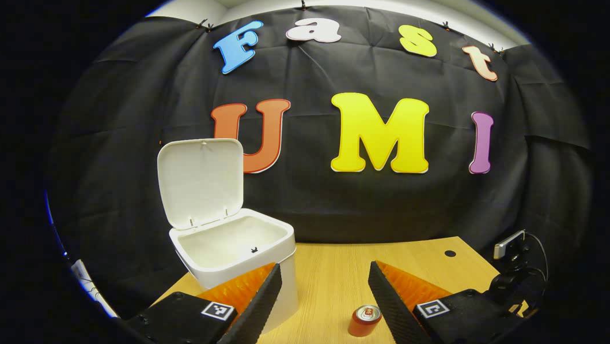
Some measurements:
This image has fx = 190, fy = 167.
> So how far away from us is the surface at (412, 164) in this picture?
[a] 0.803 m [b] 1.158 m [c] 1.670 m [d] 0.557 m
d
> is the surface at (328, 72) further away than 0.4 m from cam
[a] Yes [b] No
a
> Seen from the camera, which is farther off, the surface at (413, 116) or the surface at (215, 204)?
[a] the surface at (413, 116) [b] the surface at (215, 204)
a
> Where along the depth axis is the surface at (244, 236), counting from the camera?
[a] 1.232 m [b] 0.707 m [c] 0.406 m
c
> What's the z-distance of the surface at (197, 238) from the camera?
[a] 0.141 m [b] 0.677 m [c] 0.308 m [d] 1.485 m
c
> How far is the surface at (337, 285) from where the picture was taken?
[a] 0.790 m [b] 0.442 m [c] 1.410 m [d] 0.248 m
b
